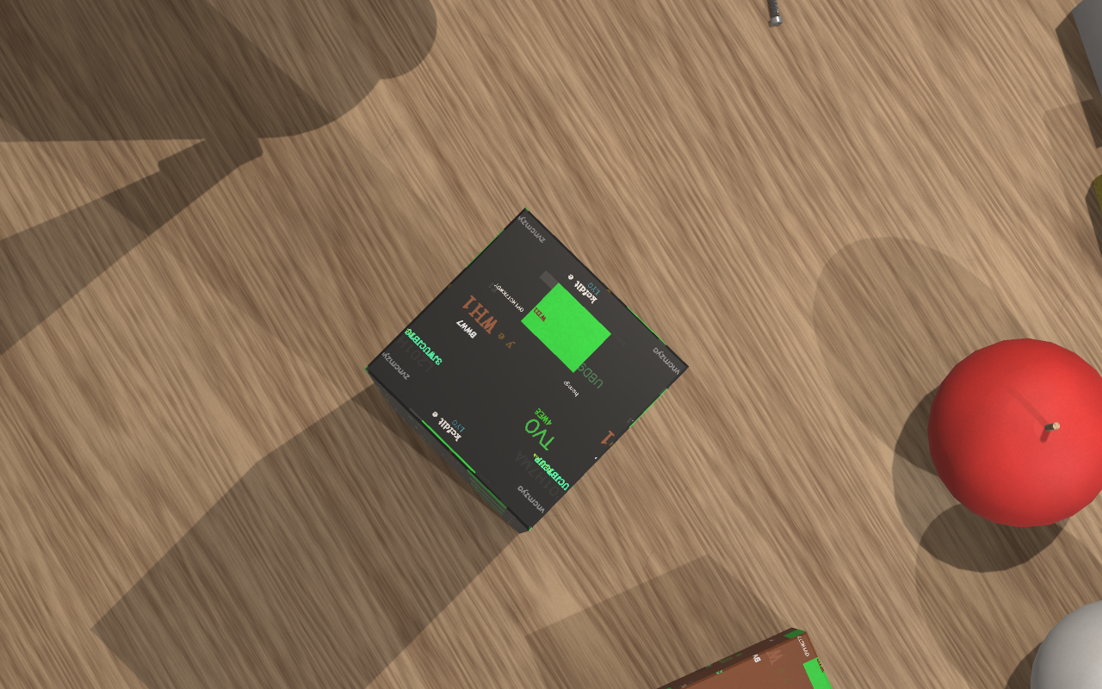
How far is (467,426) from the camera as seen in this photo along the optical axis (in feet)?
1.872

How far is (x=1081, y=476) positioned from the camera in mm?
699

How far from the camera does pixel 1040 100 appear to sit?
0.773 metres

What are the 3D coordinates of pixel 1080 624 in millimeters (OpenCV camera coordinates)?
(192, 102, 707)

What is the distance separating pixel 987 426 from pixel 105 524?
13.08 inches

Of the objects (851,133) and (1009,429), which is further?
(851,133)

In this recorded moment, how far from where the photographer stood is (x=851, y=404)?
75.8cm

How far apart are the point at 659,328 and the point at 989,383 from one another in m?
0.130

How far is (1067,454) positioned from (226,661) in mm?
321

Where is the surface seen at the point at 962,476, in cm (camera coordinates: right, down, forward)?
(15.0, 4.8, 71.0)

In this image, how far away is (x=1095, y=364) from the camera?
763 millimetres

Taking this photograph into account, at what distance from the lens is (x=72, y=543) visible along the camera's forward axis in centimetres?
74.4

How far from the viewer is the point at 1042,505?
2.306 feet

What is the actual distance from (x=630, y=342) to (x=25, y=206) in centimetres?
29.5

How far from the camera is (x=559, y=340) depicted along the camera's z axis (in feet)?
1.883

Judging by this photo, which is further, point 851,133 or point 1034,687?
point 851,133

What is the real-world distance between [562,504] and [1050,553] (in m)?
0.190

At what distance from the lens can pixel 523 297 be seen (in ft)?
1.886

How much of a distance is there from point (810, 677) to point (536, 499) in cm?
18.9

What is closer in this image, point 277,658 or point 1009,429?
point 1009,429

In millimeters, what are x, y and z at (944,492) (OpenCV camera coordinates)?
(153, 57, 756)
